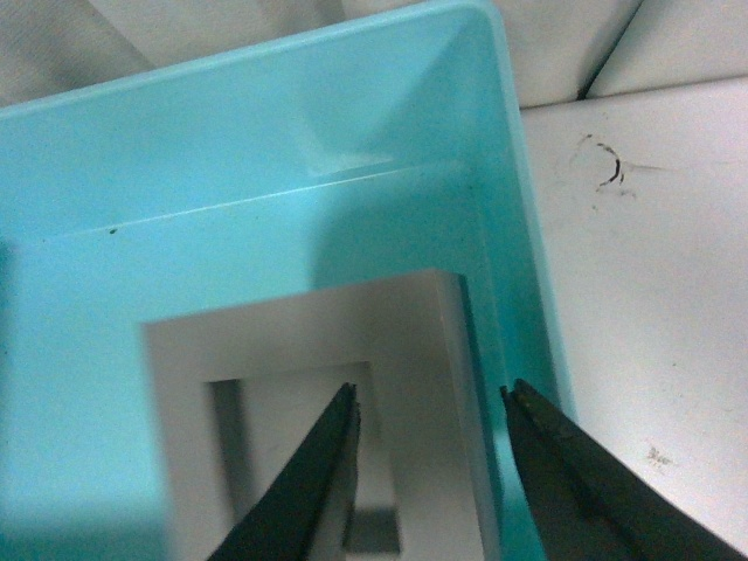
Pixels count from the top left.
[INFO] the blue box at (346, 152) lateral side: Left
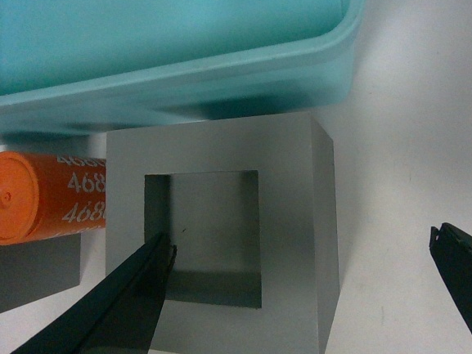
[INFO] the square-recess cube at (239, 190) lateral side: Left
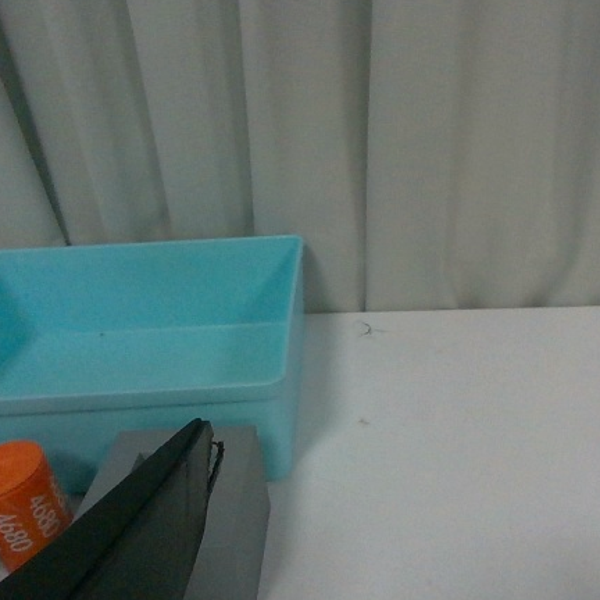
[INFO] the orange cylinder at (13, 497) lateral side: Left
